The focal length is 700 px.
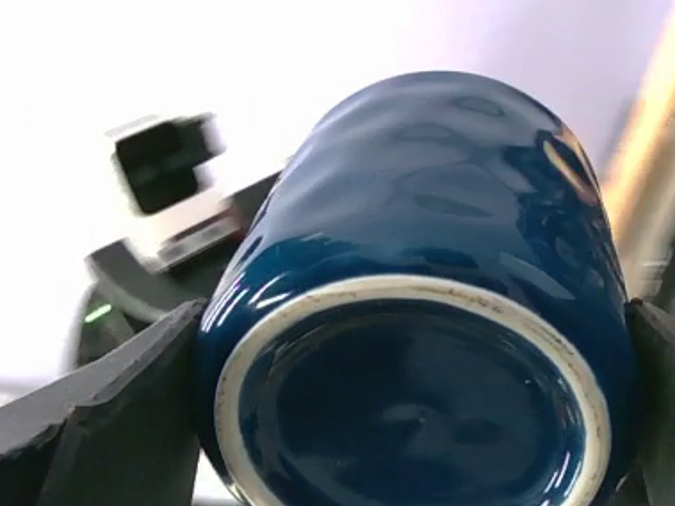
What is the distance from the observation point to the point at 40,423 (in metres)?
0.09

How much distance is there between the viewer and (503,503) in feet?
0.41

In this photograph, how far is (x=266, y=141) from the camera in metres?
0.80

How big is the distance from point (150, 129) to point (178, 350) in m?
0.25

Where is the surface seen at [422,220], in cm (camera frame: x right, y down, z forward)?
(1.3, -0.5, 10.8)

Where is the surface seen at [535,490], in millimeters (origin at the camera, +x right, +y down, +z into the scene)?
(36, 43, 123)

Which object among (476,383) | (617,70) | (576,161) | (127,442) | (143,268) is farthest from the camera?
(617,70)

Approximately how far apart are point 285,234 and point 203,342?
0.02 m

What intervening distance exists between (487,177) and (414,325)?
0.03 metres

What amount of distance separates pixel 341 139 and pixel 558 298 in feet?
0.18

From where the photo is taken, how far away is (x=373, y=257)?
104 mm

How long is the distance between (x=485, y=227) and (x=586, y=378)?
2.9 centimetres

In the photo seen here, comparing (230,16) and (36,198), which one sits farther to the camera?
(36,198)

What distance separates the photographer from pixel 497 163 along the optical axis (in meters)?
0.12

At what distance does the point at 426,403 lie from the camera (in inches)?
4.77

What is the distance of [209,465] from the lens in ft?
0.40

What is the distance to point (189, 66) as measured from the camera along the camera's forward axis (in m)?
0.76

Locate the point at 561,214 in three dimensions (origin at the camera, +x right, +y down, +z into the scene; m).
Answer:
(0.040, -0.007, 0.120)

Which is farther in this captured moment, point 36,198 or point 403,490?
point 36,198

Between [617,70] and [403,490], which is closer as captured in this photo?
[403,490]

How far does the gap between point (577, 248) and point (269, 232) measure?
0.05 meters

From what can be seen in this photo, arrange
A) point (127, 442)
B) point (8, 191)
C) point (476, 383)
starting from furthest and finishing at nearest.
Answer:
point (8, 191) > point (476, 383) > point (127, 442)

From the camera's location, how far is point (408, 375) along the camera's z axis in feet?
0.39
